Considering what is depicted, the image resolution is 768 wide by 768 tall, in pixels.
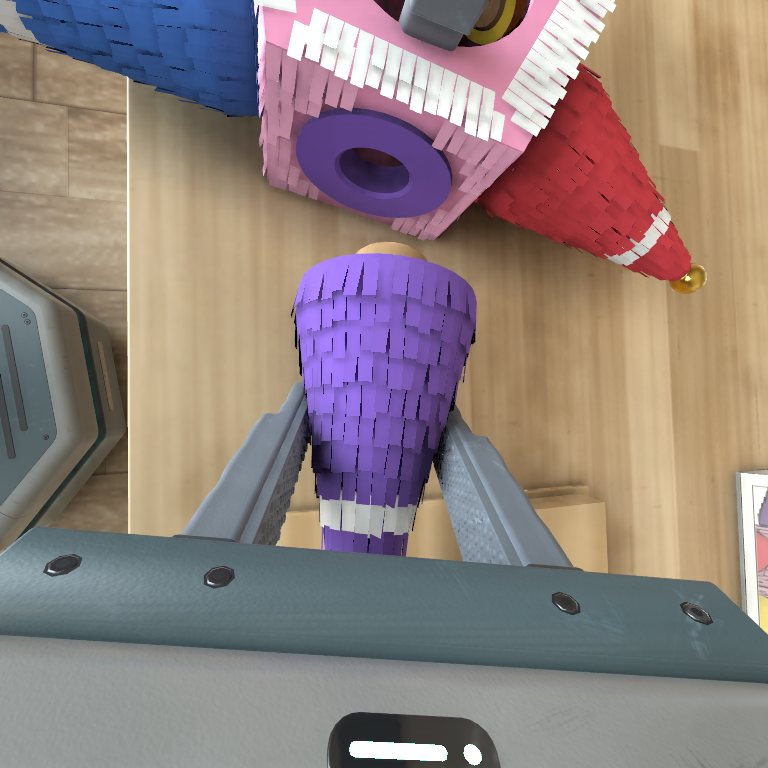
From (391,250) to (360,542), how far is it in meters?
0.119

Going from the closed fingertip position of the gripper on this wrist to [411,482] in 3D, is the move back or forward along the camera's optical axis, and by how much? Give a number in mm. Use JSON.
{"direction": "back", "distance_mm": 53}

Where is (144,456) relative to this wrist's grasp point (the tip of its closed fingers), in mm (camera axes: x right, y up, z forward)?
(-124, -25, 13)

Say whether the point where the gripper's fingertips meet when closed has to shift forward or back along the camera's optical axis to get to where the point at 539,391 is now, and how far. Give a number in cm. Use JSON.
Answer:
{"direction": "forward", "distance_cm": 8.0}

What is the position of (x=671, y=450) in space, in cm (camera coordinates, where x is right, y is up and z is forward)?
(22.4, -5.2, 31.7)

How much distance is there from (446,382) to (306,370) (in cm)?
5.7

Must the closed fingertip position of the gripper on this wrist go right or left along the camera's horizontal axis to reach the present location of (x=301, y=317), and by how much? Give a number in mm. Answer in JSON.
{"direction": "left", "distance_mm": 28}

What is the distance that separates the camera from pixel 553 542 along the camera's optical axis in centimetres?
10.3

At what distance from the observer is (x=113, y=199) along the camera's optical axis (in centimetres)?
91.7

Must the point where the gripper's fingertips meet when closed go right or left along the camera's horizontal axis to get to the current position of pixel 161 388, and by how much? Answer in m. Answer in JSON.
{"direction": "left", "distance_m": 0.117}

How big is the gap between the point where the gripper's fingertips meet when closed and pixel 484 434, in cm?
10.2

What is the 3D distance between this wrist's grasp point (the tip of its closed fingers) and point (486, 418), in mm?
102

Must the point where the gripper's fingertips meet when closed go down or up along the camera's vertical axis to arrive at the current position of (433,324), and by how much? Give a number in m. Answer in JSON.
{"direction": "up", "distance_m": 0.036}

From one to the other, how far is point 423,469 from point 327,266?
0.086m

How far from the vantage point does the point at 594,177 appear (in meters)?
0.212

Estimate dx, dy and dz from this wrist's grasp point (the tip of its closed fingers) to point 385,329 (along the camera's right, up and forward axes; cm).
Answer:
(0.6, 3.4, -6.1)

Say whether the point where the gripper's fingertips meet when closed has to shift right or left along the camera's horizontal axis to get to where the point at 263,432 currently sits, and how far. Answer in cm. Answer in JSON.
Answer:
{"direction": "left", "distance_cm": 3.6}

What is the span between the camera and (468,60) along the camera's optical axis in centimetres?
16.9

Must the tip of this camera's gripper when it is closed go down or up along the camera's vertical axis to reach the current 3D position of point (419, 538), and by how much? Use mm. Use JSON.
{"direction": "down", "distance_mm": 82}

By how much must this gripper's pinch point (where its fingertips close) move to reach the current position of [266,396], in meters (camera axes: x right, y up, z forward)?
(-0.063, 0.007, 0.031)
